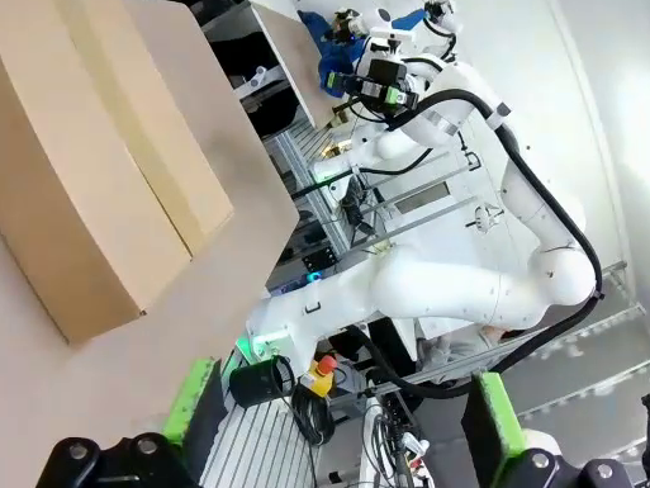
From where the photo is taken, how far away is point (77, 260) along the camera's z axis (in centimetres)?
34.0

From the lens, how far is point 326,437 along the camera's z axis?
1.053 meters

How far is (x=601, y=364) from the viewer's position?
269.6cm

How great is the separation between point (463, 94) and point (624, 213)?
9.811ft

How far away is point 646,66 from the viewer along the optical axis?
6.676 feet

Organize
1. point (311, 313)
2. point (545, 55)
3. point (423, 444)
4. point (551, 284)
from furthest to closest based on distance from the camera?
point (545, 55) > point (423, 444) > point (311, 313) > point (551, 284)

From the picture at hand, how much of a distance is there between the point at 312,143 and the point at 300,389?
1304 millimetres

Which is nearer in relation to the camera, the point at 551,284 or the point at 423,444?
the point at 551,284

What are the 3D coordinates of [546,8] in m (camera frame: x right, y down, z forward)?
(1.501, -1.601, 2.579)

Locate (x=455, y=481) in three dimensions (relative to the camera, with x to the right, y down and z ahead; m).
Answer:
(0.878, 1.562, 2.691)

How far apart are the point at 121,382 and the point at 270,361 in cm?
43.7

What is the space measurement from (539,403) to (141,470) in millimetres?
3215

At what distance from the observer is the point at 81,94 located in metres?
0.368

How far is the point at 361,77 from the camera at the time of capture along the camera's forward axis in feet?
2.459

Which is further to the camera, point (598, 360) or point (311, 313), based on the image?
point (598, 360)

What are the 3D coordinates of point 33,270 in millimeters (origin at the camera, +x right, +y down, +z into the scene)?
(-260, 22, 353)

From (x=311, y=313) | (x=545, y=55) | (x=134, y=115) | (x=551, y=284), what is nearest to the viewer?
(x=134, y=115)

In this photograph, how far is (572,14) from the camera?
2.532 meters

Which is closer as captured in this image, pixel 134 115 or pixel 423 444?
pixel 134 115

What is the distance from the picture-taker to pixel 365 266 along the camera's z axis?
3.010 ft

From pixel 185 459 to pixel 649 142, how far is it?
10.143 ft

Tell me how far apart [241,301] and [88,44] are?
0.448 meters

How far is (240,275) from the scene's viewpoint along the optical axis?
2.429ft
